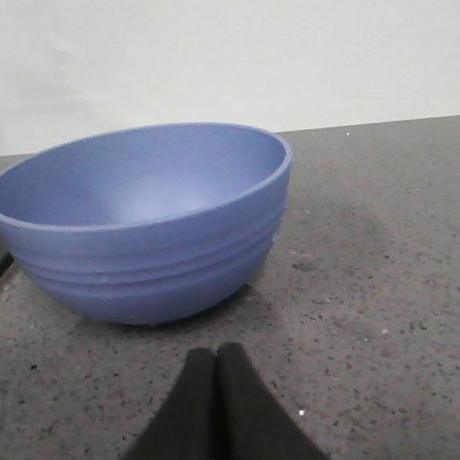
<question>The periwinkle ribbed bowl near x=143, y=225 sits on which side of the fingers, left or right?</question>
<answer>Left</answer>
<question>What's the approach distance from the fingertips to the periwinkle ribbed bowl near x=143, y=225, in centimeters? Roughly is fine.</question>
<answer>9 cm</answer>
